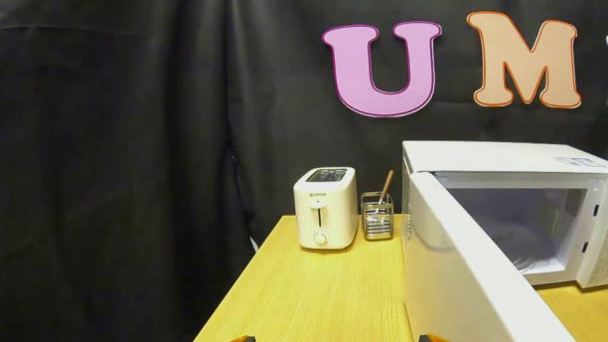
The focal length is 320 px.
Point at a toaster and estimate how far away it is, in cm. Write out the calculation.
Location: (324, 208)
Edge pixels: (295, 210), (355, 207)
Size in the image = sqrt((355 - 295)^2 + (210 - 207)^2) = 60 px
Physical size: about 12.8 cm
Distance from the camera = focal length * physical size / size in the image = 320 * 12.8 / 60 = 68.3 cm
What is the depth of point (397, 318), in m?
0.46
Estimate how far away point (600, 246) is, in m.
0.39
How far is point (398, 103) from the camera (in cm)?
78.6
